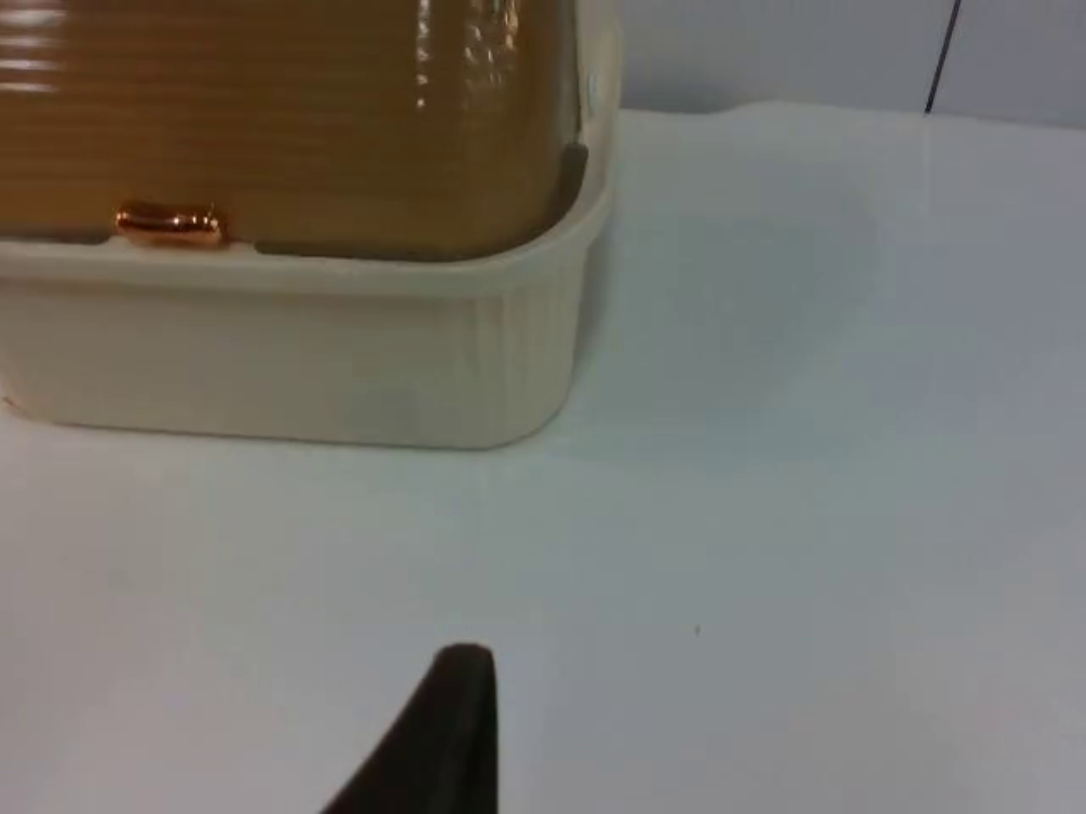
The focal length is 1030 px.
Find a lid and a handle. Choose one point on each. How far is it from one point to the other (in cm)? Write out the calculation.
Lid: at (291, 119), depth ≈ 40.6 cm
Handle: at (167, 223), depth ≈ 41.5 cm
Difference in the image plane ≈ 6.4 cm
Depth difference = 41.5 − 40.6 = 0.9 cm
Straight-line distance = √(difference in the image plane² + depth difference²) = √(6.4² + 0.9²) = 6.5 cm
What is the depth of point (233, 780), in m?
0.411
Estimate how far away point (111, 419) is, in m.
0.526
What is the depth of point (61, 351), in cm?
48.1
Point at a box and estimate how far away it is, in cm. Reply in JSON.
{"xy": [341, 363], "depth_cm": 46.7}
